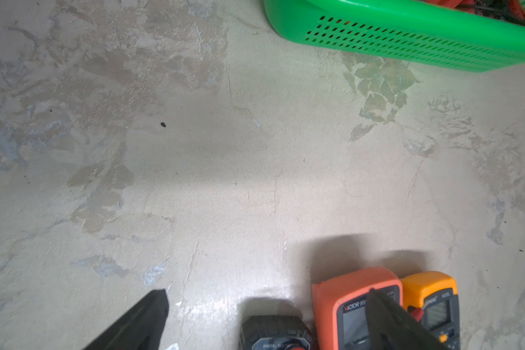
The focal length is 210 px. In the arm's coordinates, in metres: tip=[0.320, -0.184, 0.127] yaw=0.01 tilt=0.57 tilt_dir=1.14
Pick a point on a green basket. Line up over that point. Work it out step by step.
Green basket: pixel (411, 30)
Going straight down, the gripper lands at: (240, 244)
Gap right in the picture ≈ 0.112 m
Gap up in the picture ≈ 0.154 m
Picture right, in the arm's axes = (cos(yaw), sin(yaw)) = (cos(0.01), sin(0.01)) = (1.000, 0.010)
Picture up, in the arm's axes = (-sin(yaw), cos(yaw)) = (-0.010, 1.000)
Move = gap right * picture right + gap up * picture up = 0.112 * (1.000, 0.010) + 0.154 * (-0.010, 1.000) = (0.110, 0.155) m
Target = tip + move = (0.320, -0.184) + (0.110, 0.155) = (0.430, -0.029) m
Distance to move = sqrt(0.110^2 + 0.155^2) = 0.190 m
Lined up already (within 0.02 m)? 0.190 >= 0.02, so no
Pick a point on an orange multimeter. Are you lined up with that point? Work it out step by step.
Orange multimeter: pixel (340, 294)
Going straight down, the gripper lands at: (240, 244)
Gap right in the picture ≈ 0.079 m
Gap up in the picture ≈ -0.034 m
Picture right, in the arm's axes = (cos(yaw), sin(yaw)) = (cos(0.01), sin(0.01)) = (1.000, 0.010)
Picture up, in the arm's axes = (-sin(yaw), cos(yaw)) = (-0.010, 1.000)
Move = gap right * picture right + gap up * picture up = 0.079 * (1.000, 0.010) + (-0.034) * (-0.010, 1.000) = (0.079, -0.033) m
Target = tip + move = (0.320, -0.184) + (0.079, -0.033) = (0.399, -0.217) m
Distance to move = sqrt(0.079^2 + (-0.033)^2) = 0.086 m
Lined up (within 0.02 m)? 0.086 >= 0.02, so no
